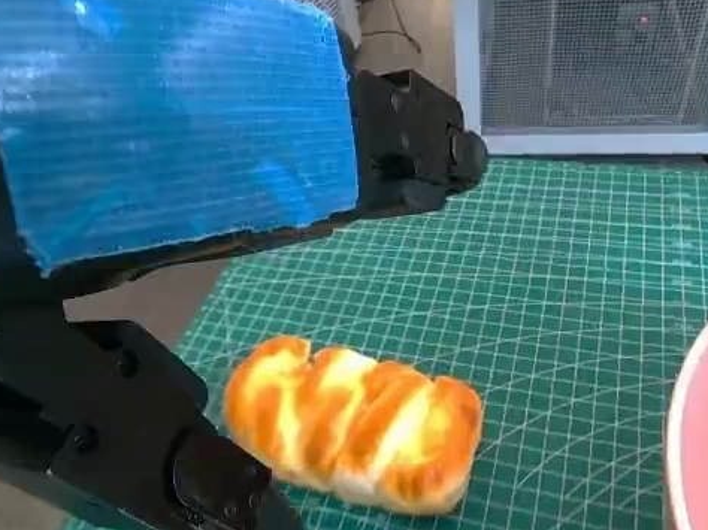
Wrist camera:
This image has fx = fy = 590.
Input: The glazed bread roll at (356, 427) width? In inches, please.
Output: My estimate is 2.2 in.
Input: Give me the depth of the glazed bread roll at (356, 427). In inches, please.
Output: Depth: 9.1 in.
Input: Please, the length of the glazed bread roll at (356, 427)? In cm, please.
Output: 10.6 cm.
